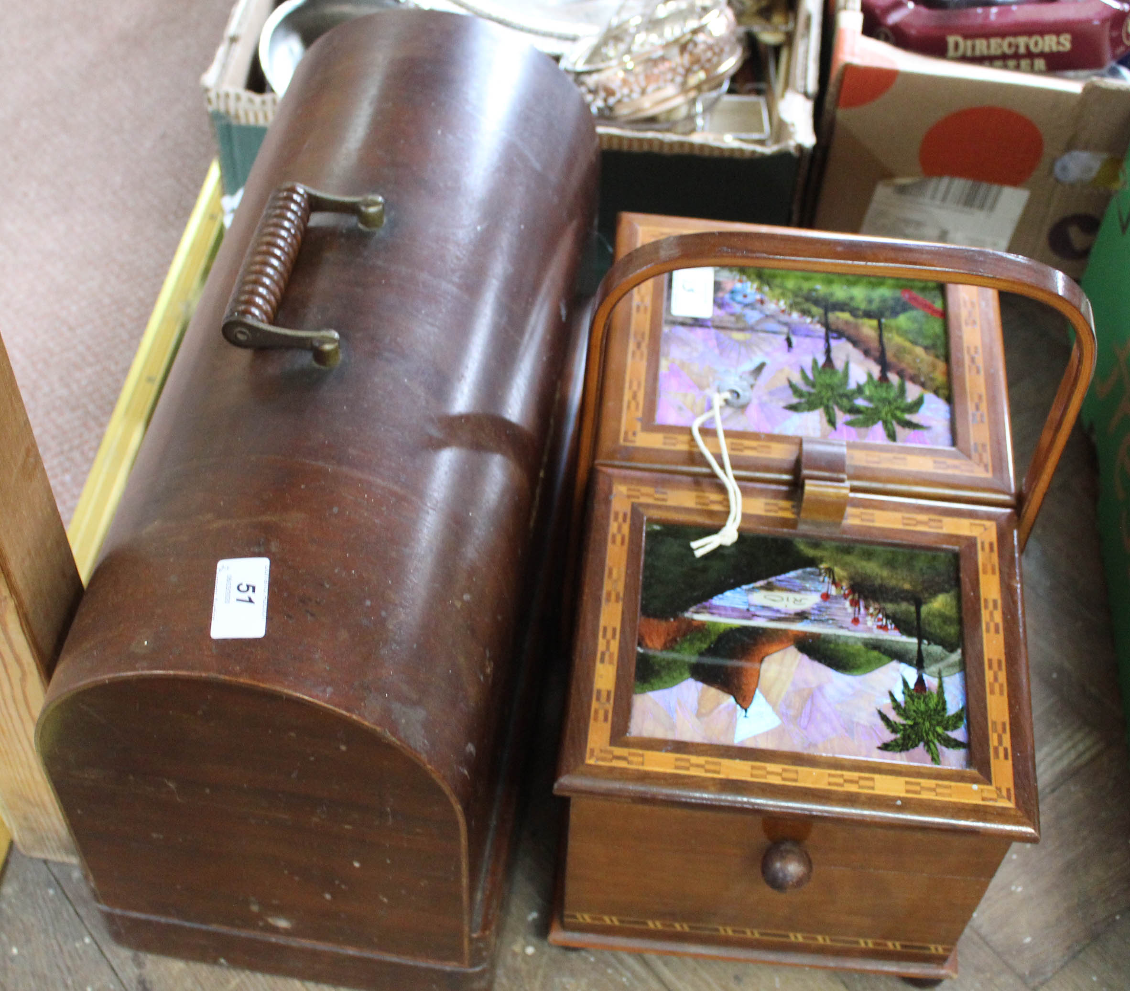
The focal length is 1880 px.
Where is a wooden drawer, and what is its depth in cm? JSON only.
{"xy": [737, 896], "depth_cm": 97.4}
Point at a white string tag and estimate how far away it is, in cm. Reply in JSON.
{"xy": [722, 474], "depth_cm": 95.9}
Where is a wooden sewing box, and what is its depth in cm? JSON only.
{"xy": [821, 599], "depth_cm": 93.8}
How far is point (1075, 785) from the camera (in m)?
1.116
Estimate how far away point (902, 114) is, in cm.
124.8
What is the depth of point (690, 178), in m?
1.253
